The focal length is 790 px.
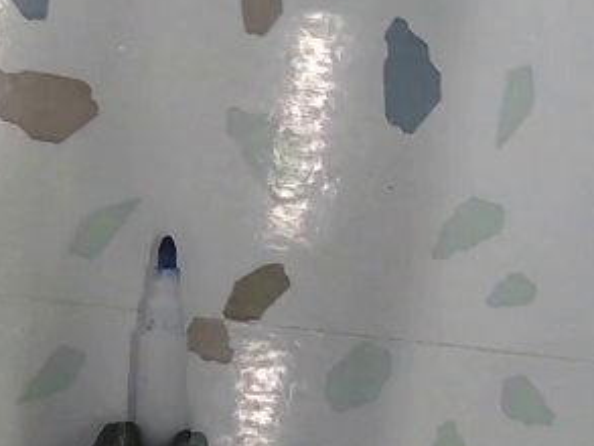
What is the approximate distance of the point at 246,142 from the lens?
14.5 centimetres

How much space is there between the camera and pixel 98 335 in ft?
0.467

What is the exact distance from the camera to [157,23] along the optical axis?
14.0 centimetres

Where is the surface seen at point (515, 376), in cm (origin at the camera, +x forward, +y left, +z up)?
(16.3, -4.4, -3.1)

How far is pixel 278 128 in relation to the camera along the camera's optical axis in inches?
5.77

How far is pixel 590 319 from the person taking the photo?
166 mm

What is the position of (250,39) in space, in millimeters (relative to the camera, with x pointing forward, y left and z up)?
(144, 9, 32)

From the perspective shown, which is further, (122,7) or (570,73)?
(570,73)

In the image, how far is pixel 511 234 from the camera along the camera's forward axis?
0.524ft

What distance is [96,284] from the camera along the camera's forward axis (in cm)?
14.1

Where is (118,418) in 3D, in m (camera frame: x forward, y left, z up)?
(0.145, 0.034, -0.037)

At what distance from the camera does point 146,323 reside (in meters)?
0.143

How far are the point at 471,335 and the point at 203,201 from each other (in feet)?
0.195

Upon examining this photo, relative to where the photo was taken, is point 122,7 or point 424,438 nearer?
point 122,7

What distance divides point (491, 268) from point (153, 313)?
2.61 inches

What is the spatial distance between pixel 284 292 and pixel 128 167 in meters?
0.037

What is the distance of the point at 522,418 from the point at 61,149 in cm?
10.6

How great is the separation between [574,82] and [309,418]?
0.266 feet

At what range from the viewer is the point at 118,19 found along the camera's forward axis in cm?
13.8

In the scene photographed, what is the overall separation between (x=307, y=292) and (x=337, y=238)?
0.012 meters
